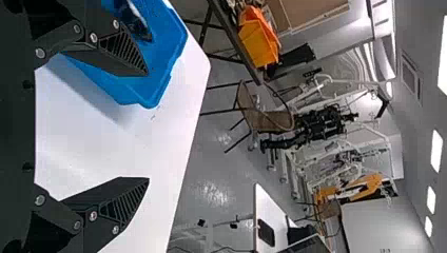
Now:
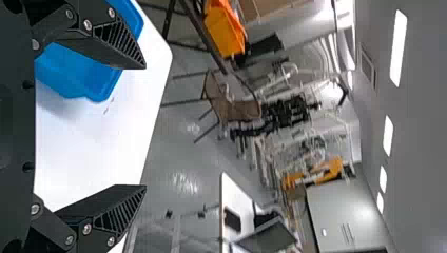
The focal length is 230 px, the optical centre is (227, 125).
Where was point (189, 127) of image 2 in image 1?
[220, 137]
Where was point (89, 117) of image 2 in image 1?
[139, 122]
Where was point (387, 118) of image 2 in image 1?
[435, 131]
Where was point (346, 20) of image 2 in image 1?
[384, 28]
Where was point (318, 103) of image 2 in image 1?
[355, 115]
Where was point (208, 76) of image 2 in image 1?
[240, 87]
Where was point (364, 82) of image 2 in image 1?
[406, 93]
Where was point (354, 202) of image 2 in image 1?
[396, 223]
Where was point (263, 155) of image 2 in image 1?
[293, 168]
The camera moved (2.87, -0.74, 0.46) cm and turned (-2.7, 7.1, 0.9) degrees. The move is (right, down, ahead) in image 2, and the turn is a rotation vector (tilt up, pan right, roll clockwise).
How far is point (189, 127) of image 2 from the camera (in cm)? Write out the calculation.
In image 1: (220, 137)
Lens distortion: small
Corrected for the turn = (220, 137) rotated by (2.7, -7.1, -0.9) degrees = (191, 127)
Disparity in x = 191 − 189 = 2 px, too small to triangulate
Estimated depth ≈ 245.4 cm
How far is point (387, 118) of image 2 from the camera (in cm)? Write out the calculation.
In image 1: (435, 131)
Lens distortion: small
Corrected for the turn = (435, 131) rotated by (2.7, -7.1, -0.9) degrees = (388, 117)
Disparity in x = 388 − 387 = 1 px, too small to triangulate
Estimated depth ≈ 477.7 cm
